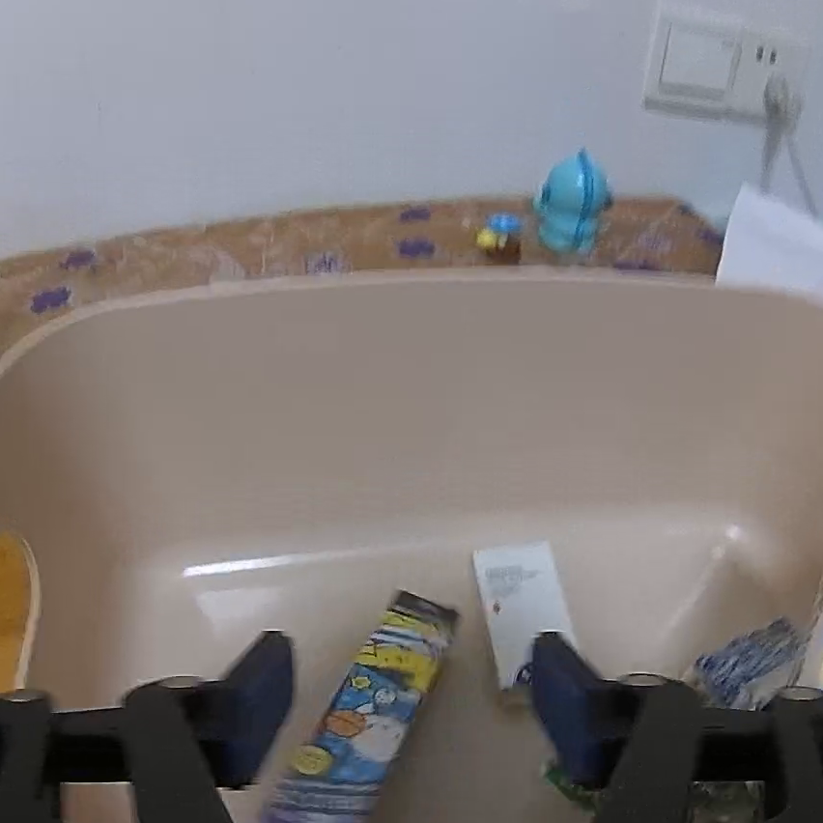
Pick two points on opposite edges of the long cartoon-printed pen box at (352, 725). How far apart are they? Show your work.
Physical size ≈ 2.4 cm
Edge pixels: (327, 712), (398, 749)
Apparent size = √((398 - 327)² + (749 - 712)²) = 80 px
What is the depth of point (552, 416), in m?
0.26
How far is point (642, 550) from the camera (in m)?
0.29
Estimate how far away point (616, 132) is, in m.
0.54
